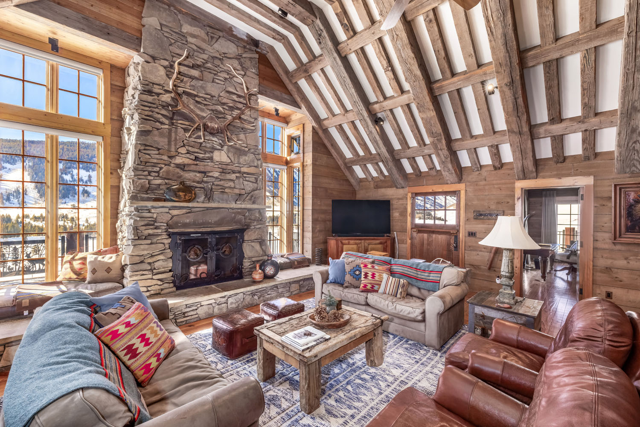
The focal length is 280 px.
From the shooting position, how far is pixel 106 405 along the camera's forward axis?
93cm

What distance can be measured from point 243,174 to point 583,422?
455 centimetres

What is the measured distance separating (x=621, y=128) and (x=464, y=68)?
6.55 ft

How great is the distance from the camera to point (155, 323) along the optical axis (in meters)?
2.01

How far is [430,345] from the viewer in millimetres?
2939

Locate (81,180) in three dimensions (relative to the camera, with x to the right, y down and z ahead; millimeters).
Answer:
(-3387, -469, 3957)

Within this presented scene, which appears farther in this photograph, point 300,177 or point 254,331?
point 300,177

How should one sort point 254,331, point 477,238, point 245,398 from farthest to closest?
point 477,238
point 254,331
point 245,398

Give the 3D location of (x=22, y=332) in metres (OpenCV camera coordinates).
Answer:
(-2.77, 1.11, 2.60)

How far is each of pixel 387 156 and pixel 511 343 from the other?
3988mm

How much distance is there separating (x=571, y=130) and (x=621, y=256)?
1.90 metres

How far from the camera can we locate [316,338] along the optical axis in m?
2.20

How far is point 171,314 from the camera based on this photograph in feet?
11.4

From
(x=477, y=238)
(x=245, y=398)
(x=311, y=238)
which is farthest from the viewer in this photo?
(x=311, y=238)

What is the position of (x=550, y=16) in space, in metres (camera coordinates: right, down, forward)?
(2.45, -2.09, 2.96)

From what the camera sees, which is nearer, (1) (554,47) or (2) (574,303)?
(1) (554,47)

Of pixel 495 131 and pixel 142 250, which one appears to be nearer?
pixel 142 250

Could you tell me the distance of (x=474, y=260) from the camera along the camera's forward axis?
512 centimetres

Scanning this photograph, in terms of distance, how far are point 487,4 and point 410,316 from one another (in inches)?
135

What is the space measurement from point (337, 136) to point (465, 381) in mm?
5291

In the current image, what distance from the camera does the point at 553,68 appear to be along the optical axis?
3.38m

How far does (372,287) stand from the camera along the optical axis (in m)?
3.60

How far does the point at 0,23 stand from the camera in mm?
3293
